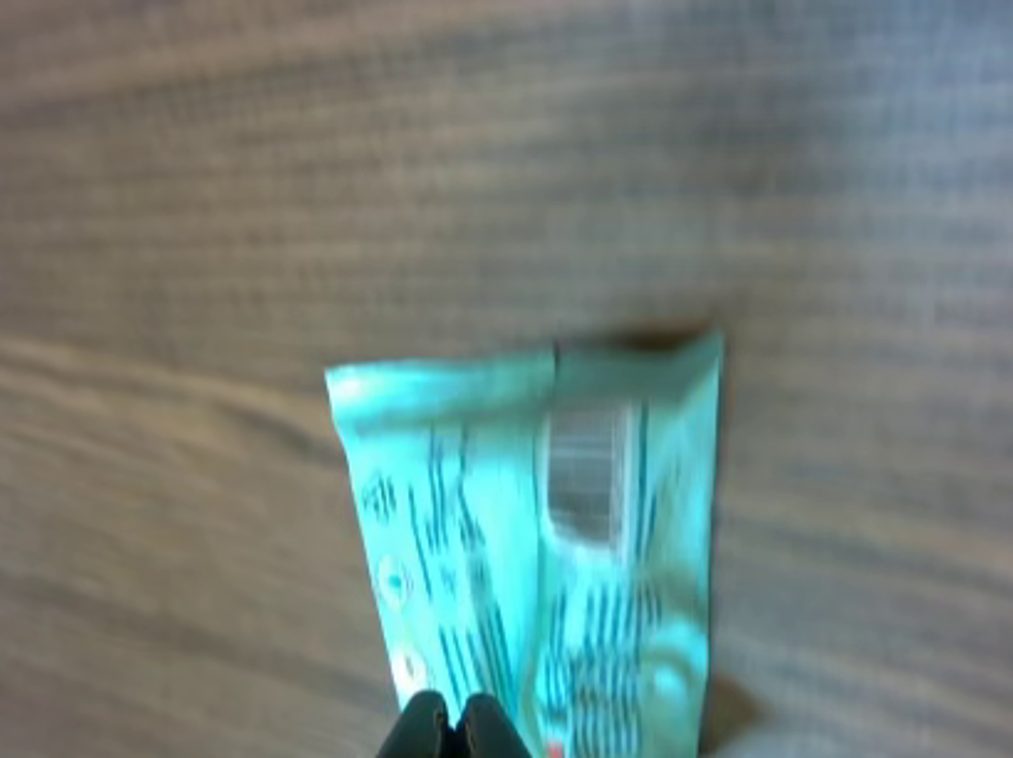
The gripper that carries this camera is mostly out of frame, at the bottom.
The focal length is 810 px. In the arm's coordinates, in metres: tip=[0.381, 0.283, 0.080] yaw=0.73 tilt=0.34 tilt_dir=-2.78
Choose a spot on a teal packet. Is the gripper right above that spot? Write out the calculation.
Teal packet: at (533, 457)
Going straight down, the gripper lands at: (571, 502)
Gap right in the image ≈ -0.008 m
Gap up in the image ≈ 0.009 m
Image right, in the arm's axes = (cos(yaw), sin(yaw)) = (cos(0.73), sin(0.73)) = (0.745, 0.667)
Image up, in the arm's axes = (-sin(yaw), cos(yaw)) = (-0.667, 0.745)
Move = gap right × image right + gap up × image up = -0.008 × (0.745, 0.667) + 0.009 × (-0.667, 0.745) = (-0.012, 0.001) m
Target = tip + move = (0.381, 0.283) + (-0.012, 0.001) = (0.369, 0.284) m
Length of the move = √((-0.012)² + 0.001²) = 0.012 m
Lined up (within 0.02 m)? 0.012 < 0.02, so yes
